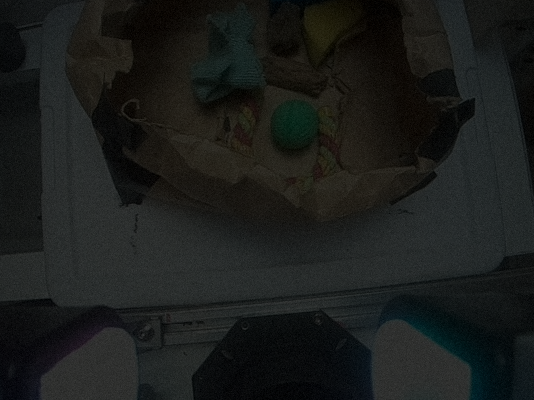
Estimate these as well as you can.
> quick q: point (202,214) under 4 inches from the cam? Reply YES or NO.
NO.
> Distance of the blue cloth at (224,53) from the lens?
Roughly 10.2 inches.
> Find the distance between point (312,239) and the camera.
Roughly 11.2 inches.
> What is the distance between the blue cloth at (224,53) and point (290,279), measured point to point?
Roughly 7.6 inches.
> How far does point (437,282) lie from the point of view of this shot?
Roughly 11.4 inches.
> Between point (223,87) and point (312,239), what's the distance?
Roughly 5.8 inches.
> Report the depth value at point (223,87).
Roughly 10.7 inches.
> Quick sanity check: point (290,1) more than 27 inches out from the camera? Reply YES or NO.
NO.
